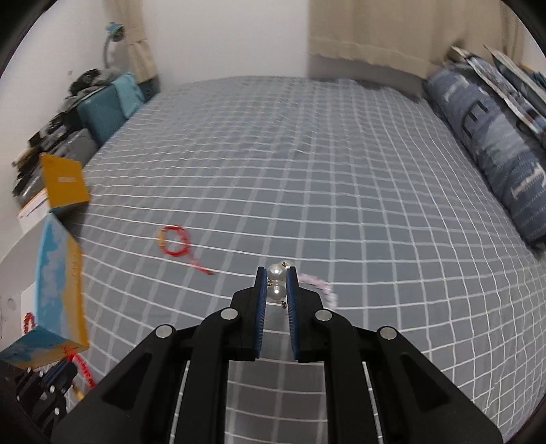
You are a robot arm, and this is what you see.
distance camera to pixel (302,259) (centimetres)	30
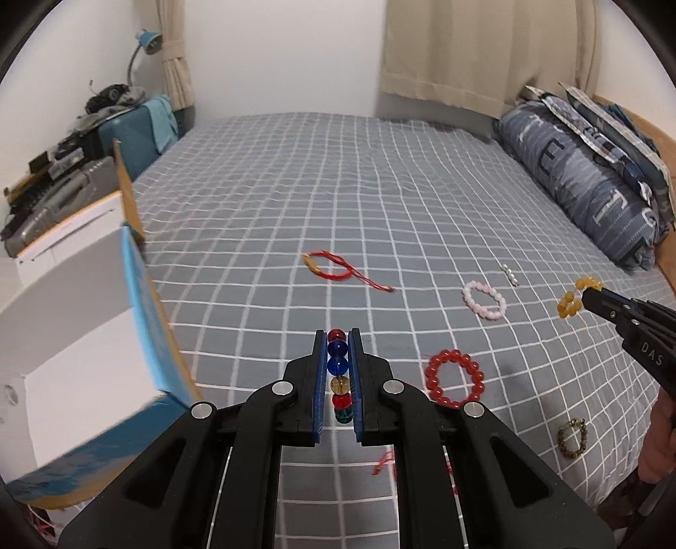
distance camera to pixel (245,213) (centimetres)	48
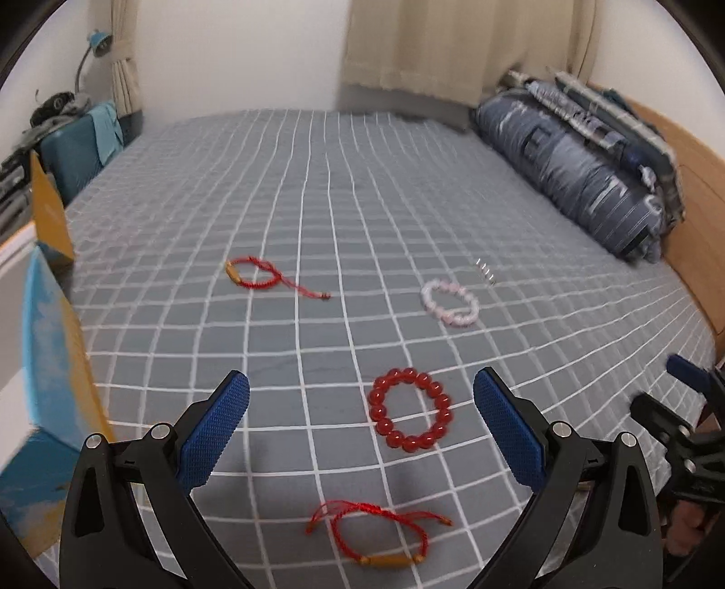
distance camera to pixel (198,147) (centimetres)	65
